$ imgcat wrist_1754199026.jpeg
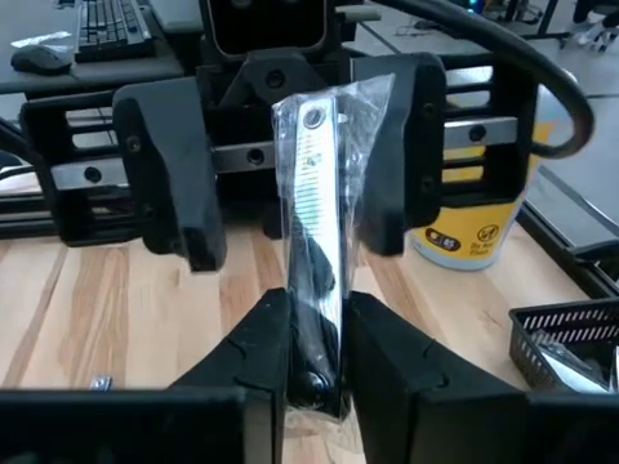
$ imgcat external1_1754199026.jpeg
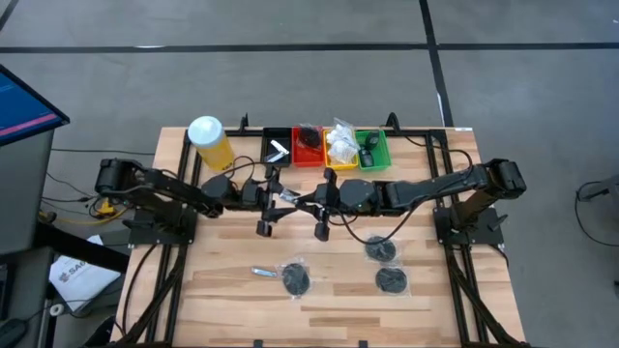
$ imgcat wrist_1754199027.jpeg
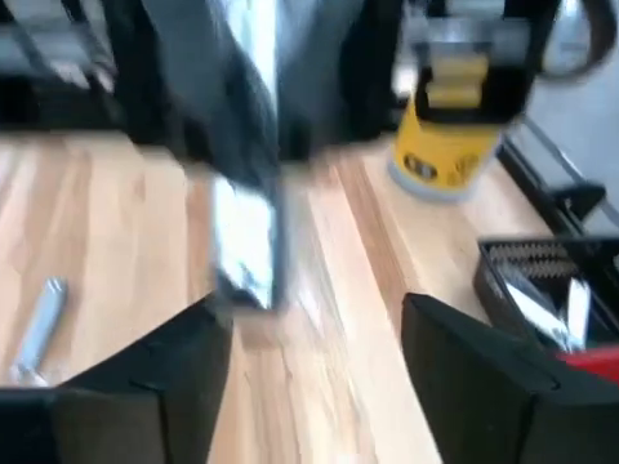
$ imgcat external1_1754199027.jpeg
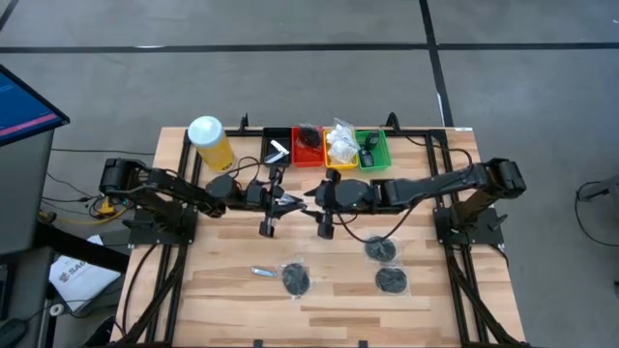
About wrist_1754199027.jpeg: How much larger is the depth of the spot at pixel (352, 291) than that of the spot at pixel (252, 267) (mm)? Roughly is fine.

About 305 millimeters

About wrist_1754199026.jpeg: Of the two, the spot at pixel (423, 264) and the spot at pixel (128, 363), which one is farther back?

The spot at pixel (423, 264)

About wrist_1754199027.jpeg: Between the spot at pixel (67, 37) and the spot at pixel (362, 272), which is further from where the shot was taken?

The spot at pixel (362, 272)

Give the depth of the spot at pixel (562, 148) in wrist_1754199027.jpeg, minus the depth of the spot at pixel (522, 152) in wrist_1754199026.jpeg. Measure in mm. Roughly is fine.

2179 millimeters

